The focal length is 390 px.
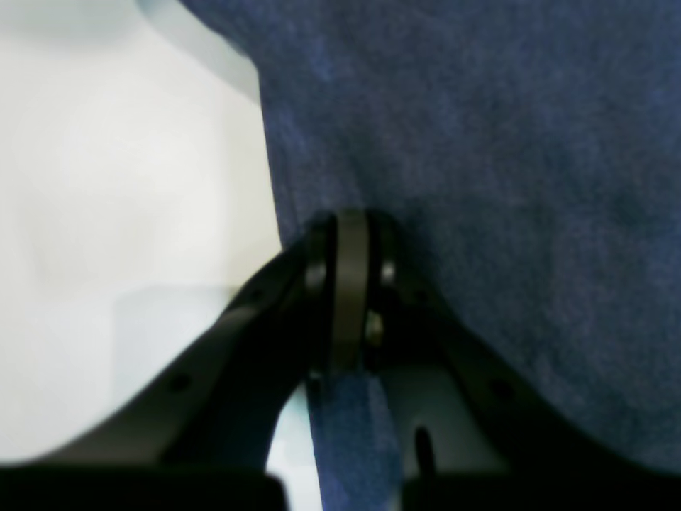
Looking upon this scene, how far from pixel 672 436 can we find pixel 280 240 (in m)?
0.149

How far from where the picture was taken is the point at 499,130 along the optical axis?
0.118m

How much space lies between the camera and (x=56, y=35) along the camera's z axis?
11.5 cm

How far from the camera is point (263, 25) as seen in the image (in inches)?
4.57

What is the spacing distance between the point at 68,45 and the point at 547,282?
0.163 meters

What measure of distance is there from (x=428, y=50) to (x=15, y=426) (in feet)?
0.580

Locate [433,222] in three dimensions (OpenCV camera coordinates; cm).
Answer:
(2.9, -1.0, 12.0)

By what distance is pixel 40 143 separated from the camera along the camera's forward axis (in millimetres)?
117

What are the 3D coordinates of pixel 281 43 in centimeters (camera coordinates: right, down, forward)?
(-1.7, -6.2, 11.4)

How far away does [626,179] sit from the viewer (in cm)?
11.8

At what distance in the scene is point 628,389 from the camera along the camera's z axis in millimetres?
125

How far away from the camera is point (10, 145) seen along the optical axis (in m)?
0.117

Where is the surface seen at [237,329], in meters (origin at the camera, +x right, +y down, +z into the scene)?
(-0.020, 0.015, 0.077)

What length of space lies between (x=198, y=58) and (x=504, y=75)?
9.2 centimetres

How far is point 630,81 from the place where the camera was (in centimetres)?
11.4

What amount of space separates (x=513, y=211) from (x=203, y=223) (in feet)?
0.318

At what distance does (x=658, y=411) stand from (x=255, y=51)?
176 millimetres

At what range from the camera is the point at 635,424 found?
127 millimetres
